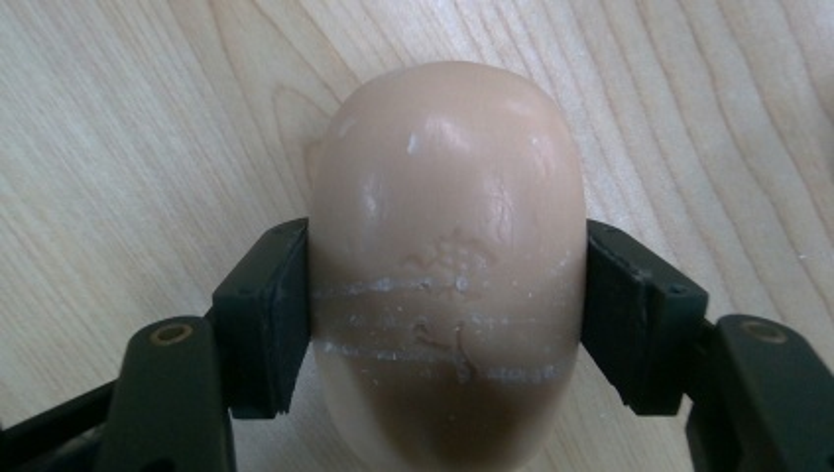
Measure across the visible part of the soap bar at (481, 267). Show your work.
Physical size: about 5.3 cm
Edges: (311, 267), (583, 267)
Apparent size = 583 - 311 = 272 px
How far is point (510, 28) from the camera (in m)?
0.100
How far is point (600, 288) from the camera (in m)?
0.082
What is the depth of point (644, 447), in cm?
11.8
